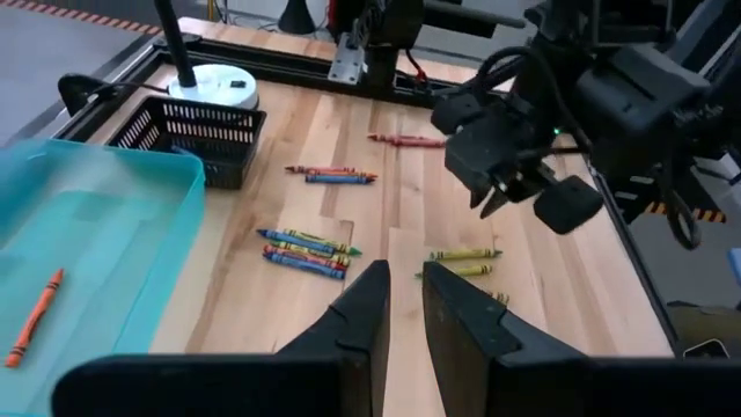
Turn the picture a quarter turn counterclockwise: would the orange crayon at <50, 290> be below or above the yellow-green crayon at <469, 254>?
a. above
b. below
b
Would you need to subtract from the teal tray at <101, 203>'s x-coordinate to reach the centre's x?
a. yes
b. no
b
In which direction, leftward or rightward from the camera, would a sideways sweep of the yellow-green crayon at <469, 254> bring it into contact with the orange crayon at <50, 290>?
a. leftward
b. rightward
a
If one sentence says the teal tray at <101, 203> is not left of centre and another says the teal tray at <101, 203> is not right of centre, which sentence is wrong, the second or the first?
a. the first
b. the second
a
